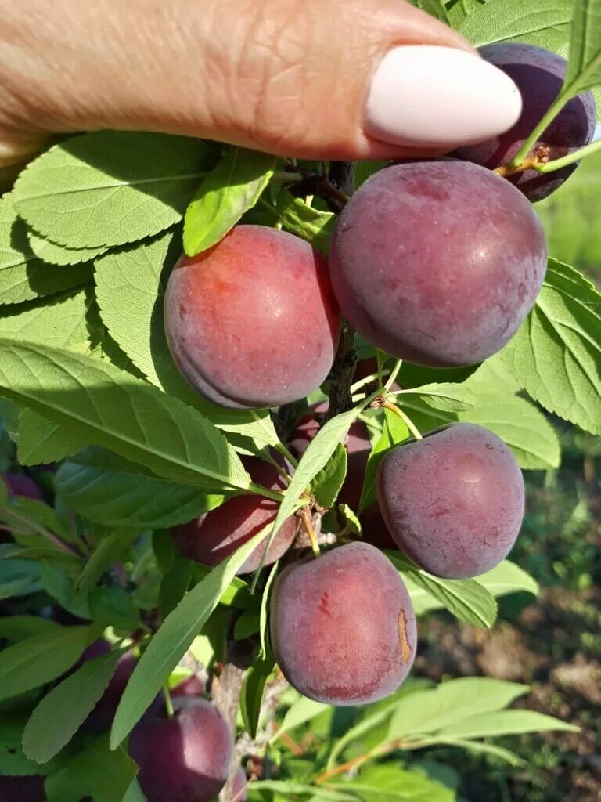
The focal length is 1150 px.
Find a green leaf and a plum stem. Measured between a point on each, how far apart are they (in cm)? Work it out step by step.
Green leaf: at (174, 642), depth ≈ 18.1 cm
Plum stem: at (541, 127), depth ≈ 15.9 cm
Gap in the image plane ≈ 9.2 cm
Depth gap = 18.1 - 15.9 = 2.2 cm
Total distance = sqrt(gap in the image plane^2 + depth gap^2) = sqrt(9.2^2 + 2.2^2) = 9.5 cm
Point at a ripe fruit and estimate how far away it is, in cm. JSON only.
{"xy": [437, 261], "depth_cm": 15.3}
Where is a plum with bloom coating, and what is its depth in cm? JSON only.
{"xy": [343, 626], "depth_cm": 18.7}
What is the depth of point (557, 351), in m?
0.193
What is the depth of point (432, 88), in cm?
15.8
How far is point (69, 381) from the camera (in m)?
0.166
